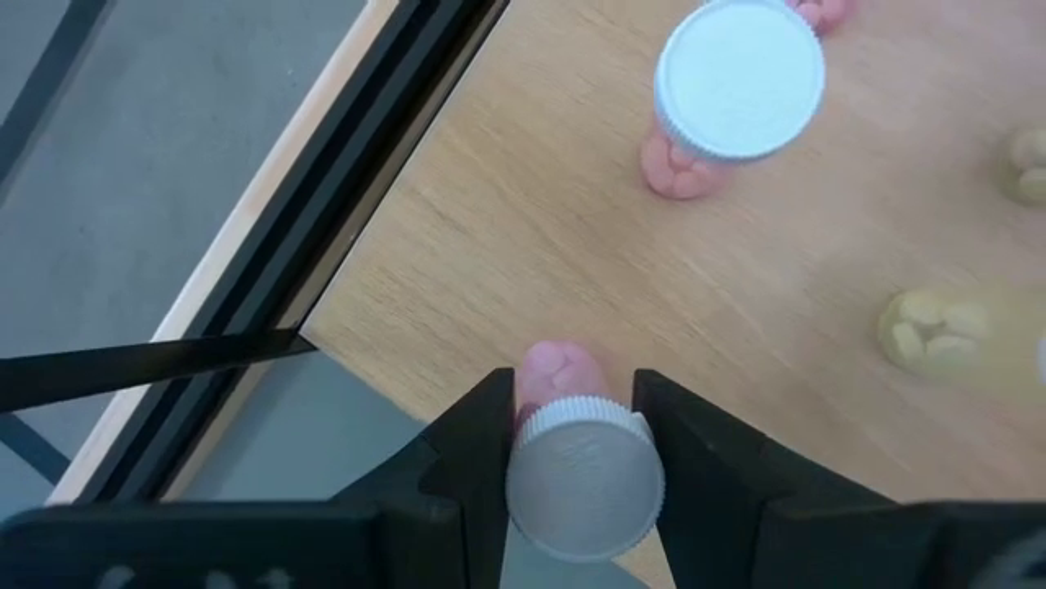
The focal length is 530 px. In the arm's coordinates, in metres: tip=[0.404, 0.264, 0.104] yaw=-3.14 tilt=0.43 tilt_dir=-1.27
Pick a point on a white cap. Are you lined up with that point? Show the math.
White cap: at (585, 472)
Going straight down, the gripper lands at: (576, 391)
Gap right in the image ~ 0.003 m
Gap up in the image ~ -0.009 m
Image right, in the arm's axes = (cos(yaw), sin(yaw)) = (cos(-3.14), sin(-3.14)) = (-1.000, -0.002)
Image up, in the arm's axes = (-sin(yaw), cos(yaw)) = (0.002, -1.000)
Move = gap right * image right + gap up * image up = 0.003 * (-1.000, -0.002) + (-0.009) * (0.002, -1.000) = (-0.003, 0.009) m
New position = tip + move = (0.404, 0.264) + (-0.003, 0.009) = (0.401, 0.273) m
Distance to move = sqrt((-0.003)**2 + 0.009**2) = 0.009 m
Lined up (within 0.02 m)? 0.009 < 0.02, so yes
